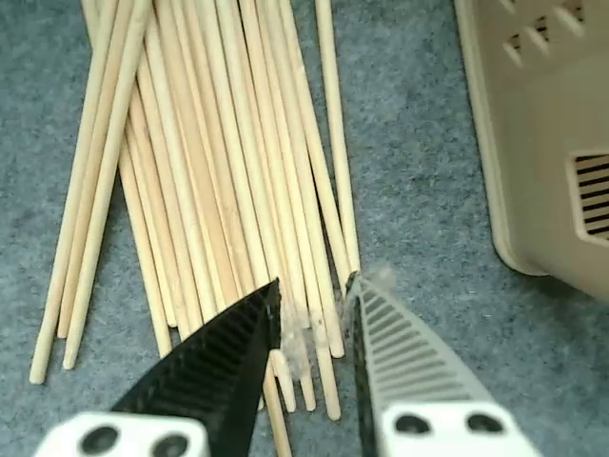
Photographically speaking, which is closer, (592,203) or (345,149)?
(592,203)

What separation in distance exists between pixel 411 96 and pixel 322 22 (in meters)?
0.04

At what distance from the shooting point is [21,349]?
0.586 ft

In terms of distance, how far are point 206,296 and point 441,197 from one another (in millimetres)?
97

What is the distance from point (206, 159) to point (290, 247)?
0.147 ft

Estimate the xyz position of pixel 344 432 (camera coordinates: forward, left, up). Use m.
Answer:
(0.185, -0.021, -0.089)

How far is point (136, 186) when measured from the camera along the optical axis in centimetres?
16.5

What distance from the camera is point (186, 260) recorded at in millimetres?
163

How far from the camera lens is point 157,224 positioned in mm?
162

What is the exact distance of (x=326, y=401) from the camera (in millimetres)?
174

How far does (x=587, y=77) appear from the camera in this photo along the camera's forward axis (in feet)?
0.34

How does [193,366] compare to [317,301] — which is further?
[317,301]

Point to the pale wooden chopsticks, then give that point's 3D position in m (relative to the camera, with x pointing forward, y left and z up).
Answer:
[220, 153], at (0.157, 0.027, 0.026)

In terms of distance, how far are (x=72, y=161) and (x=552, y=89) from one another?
6.49 inches

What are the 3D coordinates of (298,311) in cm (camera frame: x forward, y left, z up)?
(16.6, -0.1, -3.3)

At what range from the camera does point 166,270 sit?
16.5 centimetres

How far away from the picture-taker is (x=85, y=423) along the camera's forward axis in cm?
7.4

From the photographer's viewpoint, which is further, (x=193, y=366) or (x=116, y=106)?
(x=116, y=106)
